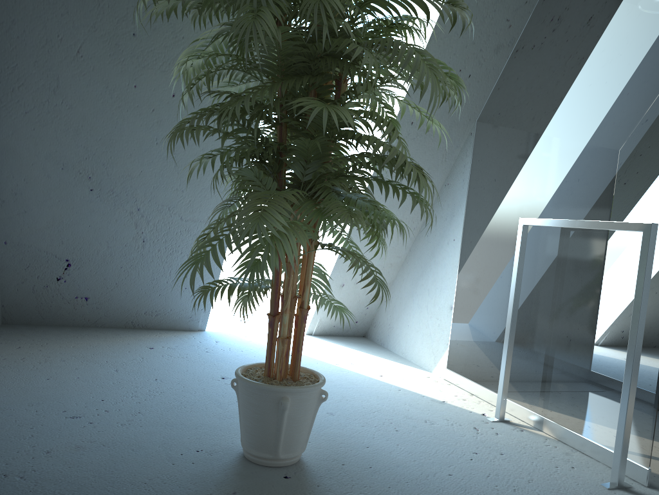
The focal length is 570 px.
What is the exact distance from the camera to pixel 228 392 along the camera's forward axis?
7.82 feet

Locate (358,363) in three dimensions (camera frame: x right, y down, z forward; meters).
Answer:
(0.16, 0.64, 3.15)

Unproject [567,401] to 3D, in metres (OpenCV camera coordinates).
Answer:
(0.93, 0.60, 2.23)

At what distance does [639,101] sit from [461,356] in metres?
1.44

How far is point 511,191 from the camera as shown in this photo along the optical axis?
8.70ft

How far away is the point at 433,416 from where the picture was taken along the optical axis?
2.37 m

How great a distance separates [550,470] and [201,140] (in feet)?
6.55

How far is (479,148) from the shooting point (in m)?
2.92

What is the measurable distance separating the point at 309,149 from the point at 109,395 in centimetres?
130

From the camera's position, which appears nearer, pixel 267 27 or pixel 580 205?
pixel 267 27

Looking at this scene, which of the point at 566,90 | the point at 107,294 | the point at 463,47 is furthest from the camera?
the point at 107,294

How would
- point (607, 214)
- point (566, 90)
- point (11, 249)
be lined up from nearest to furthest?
point (607, 214) → point (566, 90) → point (11, 249)

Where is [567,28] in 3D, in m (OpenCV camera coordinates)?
(1.01, -0.93, 2.41)

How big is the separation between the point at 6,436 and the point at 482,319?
2.02 m

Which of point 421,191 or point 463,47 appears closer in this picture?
point 421,191

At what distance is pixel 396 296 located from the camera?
141 inches

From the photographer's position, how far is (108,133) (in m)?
2.57

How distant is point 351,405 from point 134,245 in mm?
1443

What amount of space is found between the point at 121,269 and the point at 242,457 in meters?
1.67

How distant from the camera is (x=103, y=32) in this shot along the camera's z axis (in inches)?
89.9

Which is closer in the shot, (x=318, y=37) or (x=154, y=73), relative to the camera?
(x=318, y=37)

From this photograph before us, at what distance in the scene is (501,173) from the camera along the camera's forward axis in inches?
108

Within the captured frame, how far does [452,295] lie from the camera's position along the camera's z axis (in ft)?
9.93
